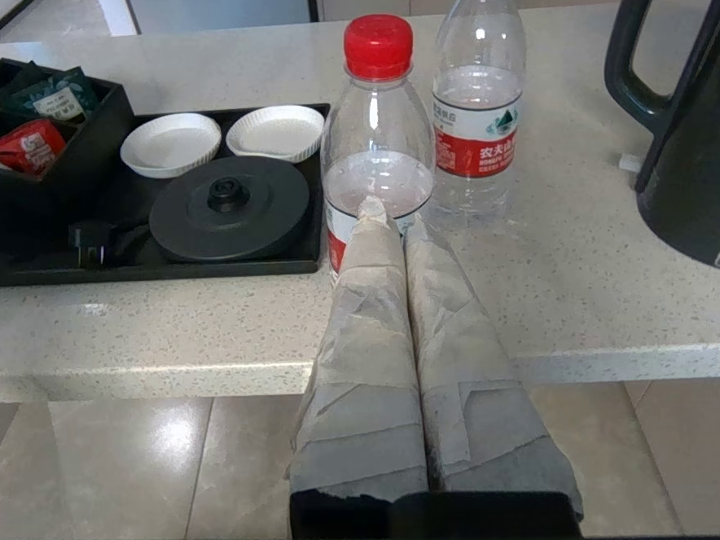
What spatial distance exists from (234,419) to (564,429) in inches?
28.93

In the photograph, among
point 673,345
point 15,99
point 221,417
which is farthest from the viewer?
point 221,417

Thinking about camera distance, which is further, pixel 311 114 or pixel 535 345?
pixel 311 114

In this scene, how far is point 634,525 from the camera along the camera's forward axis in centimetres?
100.0

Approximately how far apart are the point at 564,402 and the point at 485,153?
0.97 m

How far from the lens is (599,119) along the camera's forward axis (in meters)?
0.50

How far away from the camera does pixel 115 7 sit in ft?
4.88

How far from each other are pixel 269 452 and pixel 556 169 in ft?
3.02

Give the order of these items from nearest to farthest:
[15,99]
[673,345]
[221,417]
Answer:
[673,345]
[15,99]
[221,417]

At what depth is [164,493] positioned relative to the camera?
44.24 inches

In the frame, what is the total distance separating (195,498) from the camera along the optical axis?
1.10 metres

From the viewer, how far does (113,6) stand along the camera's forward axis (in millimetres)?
1483

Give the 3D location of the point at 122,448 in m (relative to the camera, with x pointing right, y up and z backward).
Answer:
(-0.548, -0.413, -1.198)

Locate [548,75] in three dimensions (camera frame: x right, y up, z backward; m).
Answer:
(0.201, 0.207, -0.557)

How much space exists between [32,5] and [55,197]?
3.45m

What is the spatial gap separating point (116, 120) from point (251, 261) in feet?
0.75

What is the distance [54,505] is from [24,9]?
3.04 metres

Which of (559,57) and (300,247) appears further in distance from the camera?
(559,57)

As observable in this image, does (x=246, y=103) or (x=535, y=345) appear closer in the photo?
(x=535, y=345)

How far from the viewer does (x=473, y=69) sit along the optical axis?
1.110 feet

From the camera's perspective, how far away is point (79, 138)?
44.9 centimetres

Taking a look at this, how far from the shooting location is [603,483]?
41.52 inches

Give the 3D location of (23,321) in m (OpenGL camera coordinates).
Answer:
(-0.240, -0.037, -0.368)
